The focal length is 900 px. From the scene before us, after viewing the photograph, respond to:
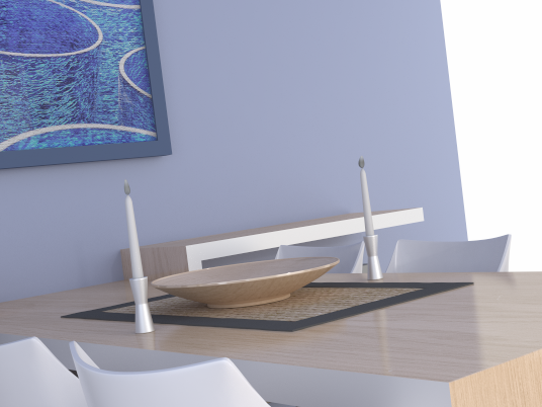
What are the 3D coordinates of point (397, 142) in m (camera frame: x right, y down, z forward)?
(0.66, -0.32, 4.64)

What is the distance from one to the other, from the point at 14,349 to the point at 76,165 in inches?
74.6

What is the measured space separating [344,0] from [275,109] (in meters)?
0.75

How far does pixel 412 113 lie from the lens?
4.72 m

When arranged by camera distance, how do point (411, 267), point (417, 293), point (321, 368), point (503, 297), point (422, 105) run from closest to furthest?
point (321, 368)
point (503, 297)
point (417, 293)
point (411, 267)
point (422, 105)

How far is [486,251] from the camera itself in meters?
2.68

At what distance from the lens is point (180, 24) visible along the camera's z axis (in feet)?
12.5

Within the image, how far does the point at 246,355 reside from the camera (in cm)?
157

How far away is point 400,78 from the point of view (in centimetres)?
469

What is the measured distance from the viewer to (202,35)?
3885 millimetres

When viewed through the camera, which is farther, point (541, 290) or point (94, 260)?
point (94, 260)

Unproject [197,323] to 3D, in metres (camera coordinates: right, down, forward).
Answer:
(-0.17, 0.27, 2.03)

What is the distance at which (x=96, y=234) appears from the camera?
3.49 metres

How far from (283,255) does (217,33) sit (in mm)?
1145

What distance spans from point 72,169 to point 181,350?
6.16 feet

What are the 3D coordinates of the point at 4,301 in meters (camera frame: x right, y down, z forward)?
(-0.96, 0.35, 3.24)

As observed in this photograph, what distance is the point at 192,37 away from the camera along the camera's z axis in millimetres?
3849

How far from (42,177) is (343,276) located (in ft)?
4.31

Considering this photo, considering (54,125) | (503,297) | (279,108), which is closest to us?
(503,297)

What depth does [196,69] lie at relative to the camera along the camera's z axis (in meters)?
3.85

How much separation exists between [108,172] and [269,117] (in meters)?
0.88

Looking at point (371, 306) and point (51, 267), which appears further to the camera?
point (51, 267)

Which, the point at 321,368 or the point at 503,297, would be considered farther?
the point at 503,297
